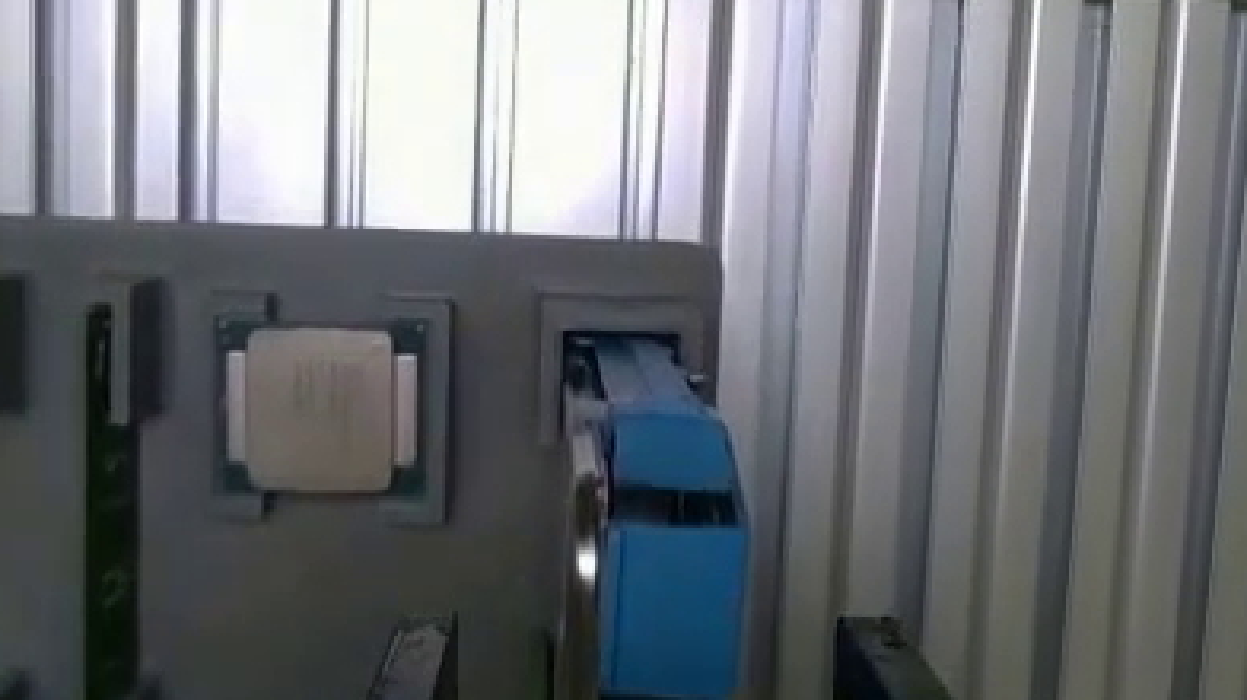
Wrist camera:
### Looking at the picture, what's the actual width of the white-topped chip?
3.9 cm.

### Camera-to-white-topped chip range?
31.9 cm.

